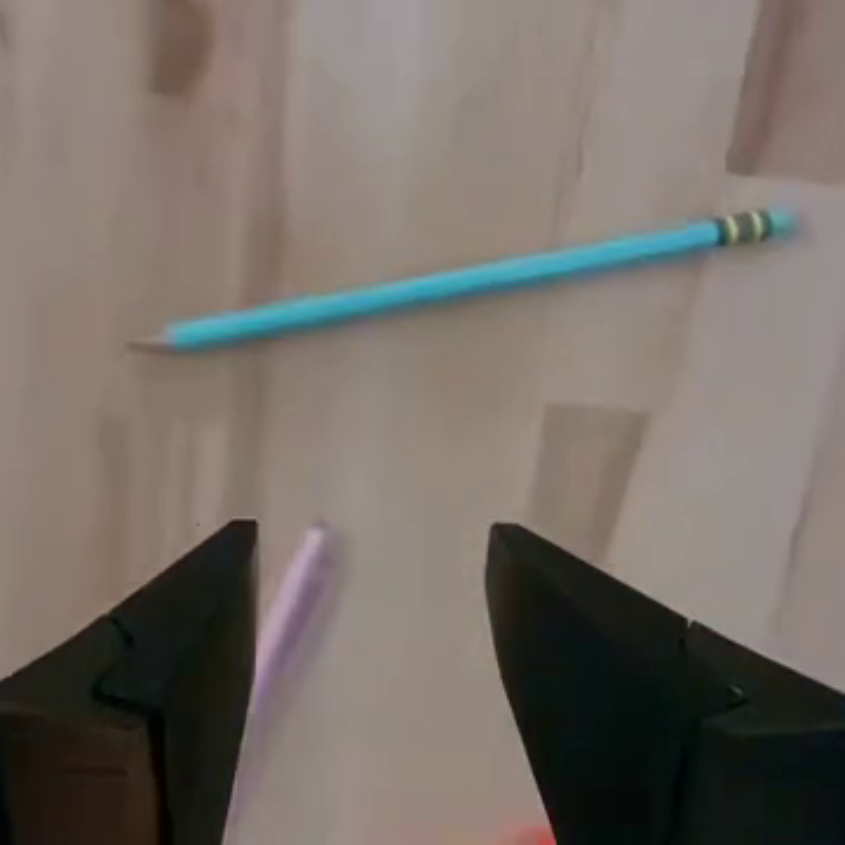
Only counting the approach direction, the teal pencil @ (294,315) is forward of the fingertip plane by 12 cm.
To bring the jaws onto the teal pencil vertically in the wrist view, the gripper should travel 1 cm up.
